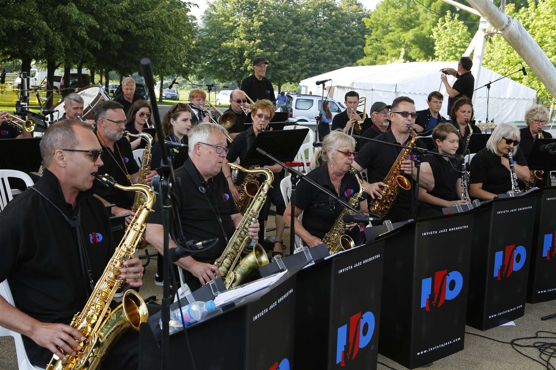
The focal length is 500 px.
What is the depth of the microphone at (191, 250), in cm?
210.7
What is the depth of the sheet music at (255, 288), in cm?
226.4
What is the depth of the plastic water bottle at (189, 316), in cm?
211.5
